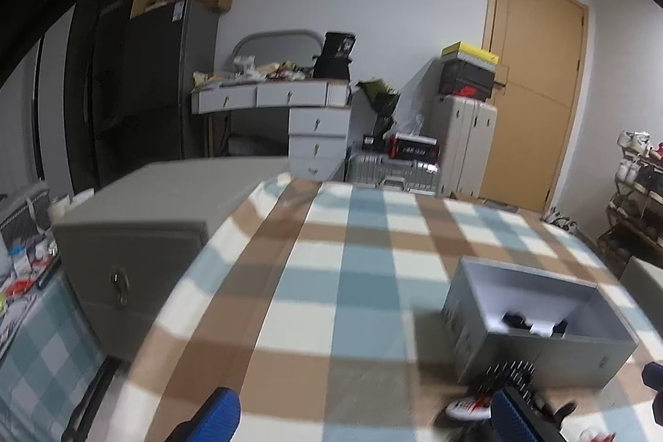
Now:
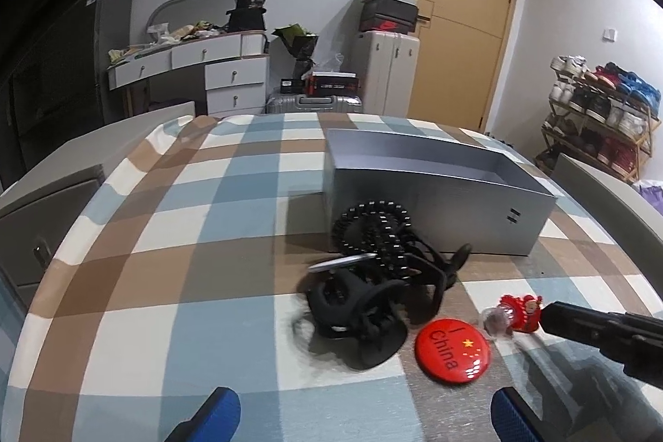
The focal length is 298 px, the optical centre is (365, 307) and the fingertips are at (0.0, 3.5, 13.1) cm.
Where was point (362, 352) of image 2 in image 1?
out of view
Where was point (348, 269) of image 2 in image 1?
[490, 425]
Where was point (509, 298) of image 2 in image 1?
[593, 441]
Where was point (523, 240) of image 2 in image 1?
[604, 377]
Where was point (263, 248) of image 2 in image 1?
[398, 376]
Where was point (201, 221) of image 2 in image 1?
[330, 327]
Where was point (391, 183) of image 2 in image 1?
[525, 345]
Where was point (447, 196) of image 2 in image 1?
[560, 353]
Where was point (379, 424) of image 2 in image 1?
out of view
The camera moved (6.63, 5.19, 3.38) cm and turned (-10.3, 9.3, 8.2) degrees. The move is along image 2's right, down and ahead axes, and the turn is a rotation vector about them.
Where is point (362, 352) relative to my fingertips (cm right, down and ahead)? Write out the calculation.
Match in image 1: out of view, so can't triangulate
Depth by eye ≈ 14.3 cm
Right of the camera = (x - centre x) · depth / focal length = (362 - 365) · 14.3 / 298 = -0.1 cm
Down from the camera = (y - centre y) · depth / focal length = (352 - 307) · 14.3 / 298 = 2.2 cm
From the fingertips = (right, down, depth) - fingertips = (-0.1, 2.2, 14.3) - (0.0, 3.5, 13.1) = (-0.1, -1.3, 1.2) cm
Is that point where the fingertips would close? no
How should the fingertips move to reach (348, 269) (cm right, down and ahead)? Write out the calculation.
Match in image 1: (490, 425)
Lens distortion: too large to triangulate
Depth by eye ≈ 15.9 cm
Right of the camera = (x - centre x) · depth / focal length = (348 - 365) · 15.9 / 298 = -0.9 cm
Down from the camera = (y - centre y) · depth / focal length = (269 - 307) · 15.9 / 298 = -2.0 cm
From the fingertips = (right, down, depth) - fingertips = (-0.9, -2.0, 15.9) - (0.0, 3.5, 13.1) = (-0.9, -5.5, 2.8) cm
Is that point where the fingertips would close? no
